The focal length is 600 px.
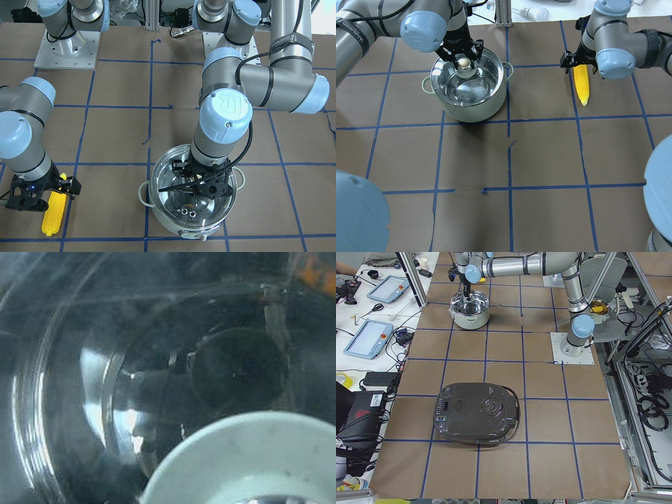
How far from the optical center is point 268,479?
0.479 feet

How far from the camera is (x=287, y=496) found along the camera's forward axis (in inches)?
5.39

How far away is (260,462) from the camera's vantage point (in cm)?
15.0

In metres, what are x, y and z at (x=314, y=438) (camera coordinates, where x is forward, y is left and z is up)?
(0.149, -0.037, -0.015)

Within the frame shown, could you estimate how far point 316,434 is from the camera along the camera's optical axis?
0.149 m

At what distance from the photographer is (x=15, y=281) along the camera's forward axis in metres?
0.194

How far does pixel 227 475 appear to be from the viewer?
0.150 m

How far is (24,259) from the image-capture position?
19.1 cm

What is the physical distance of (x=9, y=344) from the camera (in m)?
0.203

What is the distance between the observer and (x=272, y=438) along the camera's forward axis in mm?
150

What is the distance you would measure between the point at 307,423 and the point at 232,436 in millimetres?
19

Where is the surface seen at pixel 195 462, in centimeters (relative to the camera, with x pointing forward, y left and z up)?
(15.2, -0.7, -2.1)

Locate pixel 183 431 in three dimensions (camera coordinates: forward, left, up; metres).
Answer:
(0.258, -0.007, -0.023)
